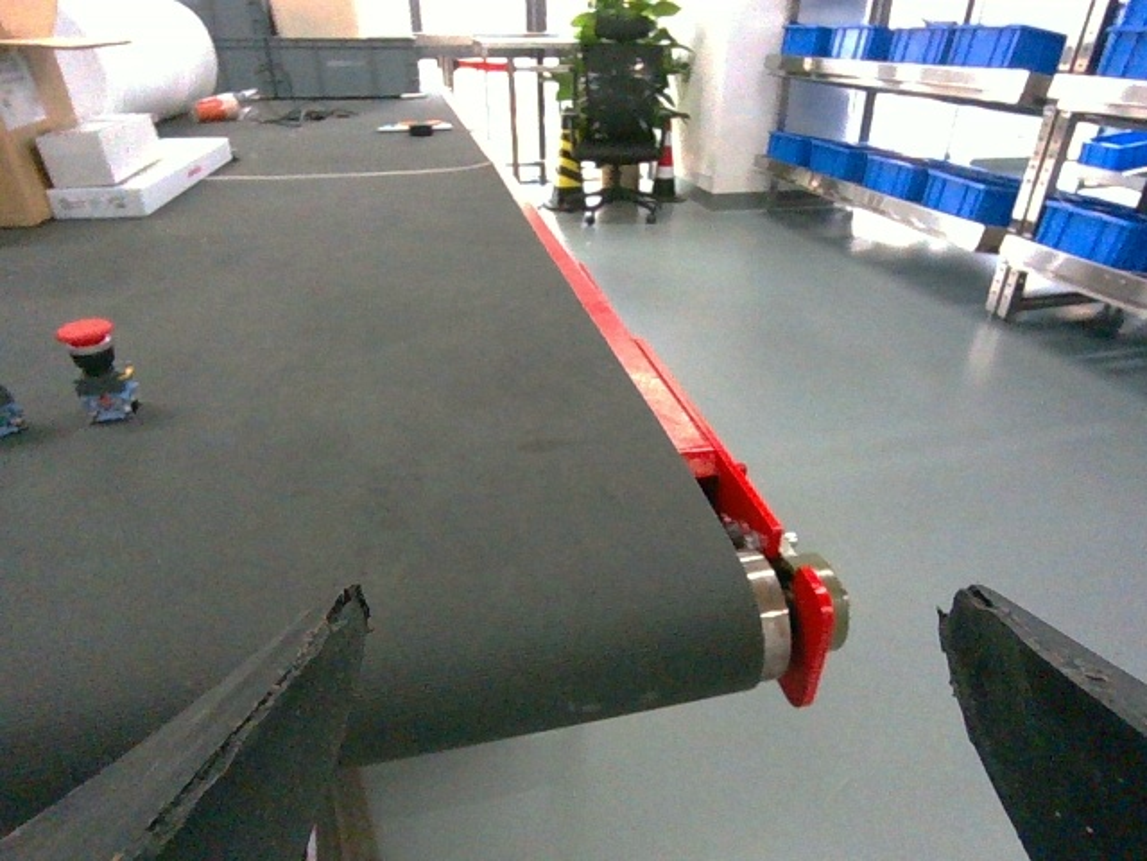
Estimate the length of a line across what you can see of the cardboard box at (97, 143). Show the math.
Actual span ≈ 10.6 cm
Edge pixels: (90, 121), (111, 184)
Span in the image = √((111 - 90)² + (184 - 121)²) = 66 px
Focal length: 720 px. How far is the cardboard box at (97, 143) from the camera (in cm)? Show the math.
Distance from the camera = focal length · actual span / span in the image = 720 · 10.6 / 66 = 115.6 cm
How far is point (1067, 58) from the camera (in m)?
2.544
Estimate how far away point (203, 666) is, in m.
0.373
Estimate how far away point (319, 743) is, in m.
0.086
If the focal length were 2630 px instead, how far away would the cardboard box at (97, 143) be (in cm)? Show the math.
Distance from the camera = focal length · actual span / span in the image = 2630 · 10.6 / 66 = 422.4 cm
